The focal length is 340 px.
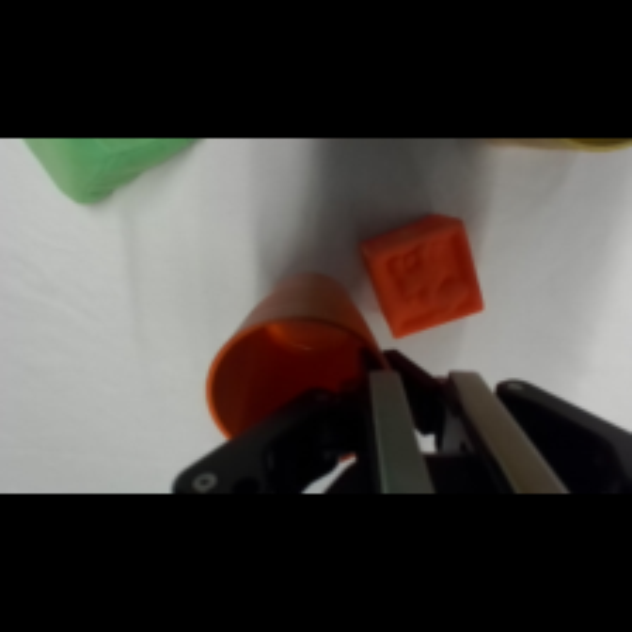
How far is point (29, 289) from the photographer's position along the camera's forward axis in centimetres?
25.9

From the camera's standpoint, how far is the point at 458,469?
83 mm

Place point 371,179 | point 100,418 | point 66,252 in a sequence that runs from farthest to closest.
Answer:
point 100,418
point 66,252
point 371,179

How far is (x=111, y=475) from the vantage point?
31.6 centimetres

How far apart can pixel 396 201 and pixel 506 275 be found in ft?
0.316

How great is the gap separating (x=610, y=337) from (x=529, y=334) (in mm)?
61

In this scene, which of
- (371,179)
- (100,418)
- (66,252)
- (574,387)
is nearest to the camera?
(371,179)

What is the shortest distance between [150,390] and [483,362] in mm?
272

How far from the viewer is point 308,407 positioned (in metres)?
0.107

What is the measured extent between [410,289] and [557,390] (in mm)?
176

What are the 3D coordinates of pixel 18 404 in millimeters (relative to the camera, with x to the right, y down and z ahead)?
(-258, 73, 294)

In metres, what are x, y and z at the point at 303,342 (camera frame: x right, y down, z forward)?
(-0.010, 0.016, 0.236)

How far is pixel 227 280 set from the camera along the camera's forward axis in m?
0.252

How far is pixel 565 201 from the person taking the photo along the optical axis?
22.7 centimetres

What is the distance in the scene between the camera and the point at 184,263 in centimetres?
24.9

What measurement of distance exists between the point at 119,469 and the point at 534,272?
38.5 centimetres

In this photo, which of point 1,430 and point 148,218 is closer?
point 148,218

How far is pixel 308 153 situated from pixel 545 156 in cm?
15.2

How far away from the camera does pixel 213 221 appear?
238 millimetres

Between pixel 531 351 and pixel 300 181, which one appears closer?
pixel 300 181

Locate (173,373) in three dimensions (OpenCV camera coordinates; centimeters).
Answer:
(-11.8, 4.4, 28.0)

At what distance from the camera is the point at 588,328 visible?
25.7 centimetres

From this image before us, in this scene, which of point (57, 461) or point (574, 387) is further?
point (57, 461)
